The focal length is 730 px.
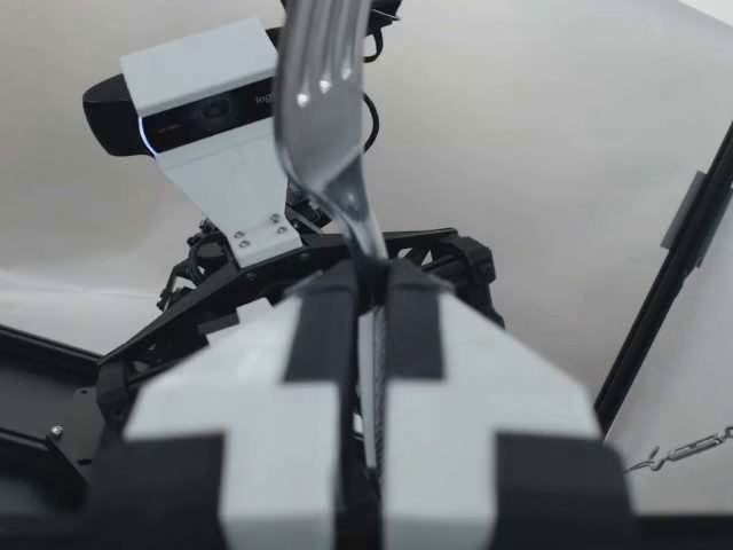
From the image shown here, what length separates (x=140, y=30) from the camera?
67.4cm

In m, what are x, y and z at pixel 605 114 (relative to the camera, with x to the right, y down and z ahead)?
(0.244, -0.173, 0.735)

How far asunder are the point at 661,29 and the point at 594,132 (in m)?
0.113

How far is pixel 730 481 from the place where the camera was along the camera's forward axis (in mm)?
618

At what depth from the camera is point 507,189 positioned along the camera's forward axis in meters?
0.760

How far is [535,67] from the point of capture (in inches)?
28.21

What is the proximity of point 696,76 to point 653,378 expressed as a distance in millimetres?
309

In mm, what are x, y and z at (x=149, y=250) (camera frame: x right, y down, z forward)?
(-225, -37, 770)

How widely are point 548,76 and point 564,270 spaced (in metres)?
0.208

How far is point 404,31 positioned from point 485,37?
0.078 metres

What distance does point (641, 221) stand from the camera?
30.53 inches

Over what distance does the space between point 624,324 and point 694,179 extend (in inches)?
6.82

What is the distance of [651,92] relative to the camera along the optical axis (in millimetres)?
729

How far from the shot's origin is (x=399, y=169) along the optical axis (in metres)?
0.747

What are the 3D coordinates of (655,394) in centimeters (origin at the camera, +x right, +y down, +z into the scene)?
(29.8, 11.1, 74.4)

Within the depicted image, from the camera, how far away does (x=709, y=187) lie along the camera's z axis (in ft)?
2.439

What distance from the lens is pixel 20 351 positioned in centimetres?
68.2

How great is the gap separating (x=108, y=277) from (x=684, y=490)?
1.995 feet
